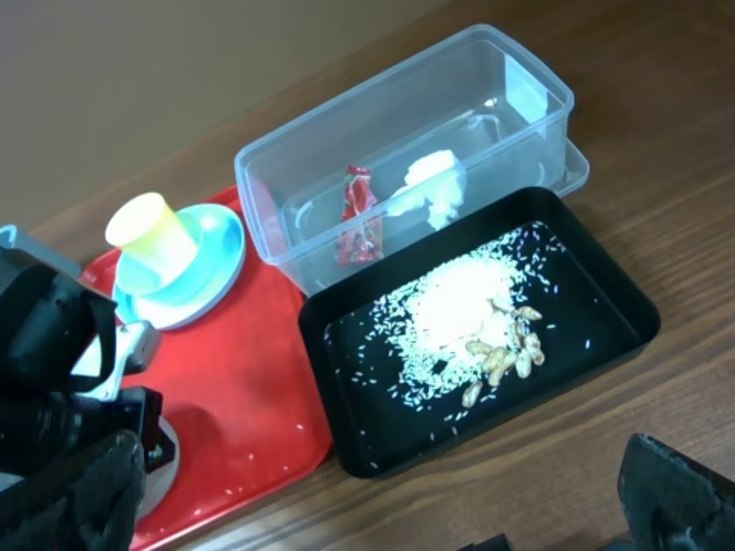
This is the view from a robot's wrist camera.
[INFO] lens-to-point 179,251 distance: 57.6 cm
[INFO] distance camera to point 339,458: 39.1 cm
[INFO] closer to viewer point 382,360 vs point 71,141: point 382,360
[INFO] distance between point 132,516 and point 382,360: 37.2 cm
[INFO] lens-to-point 446,430 distance: 40.4 cm
[INFO] point 132,516 camera depth: 9.4 cm
[INFO] Euclidean distance point 475,268 to point 446,430: 15.7 cm
[INFO] point 71,141 → point 179,251 length: 33.6 cm
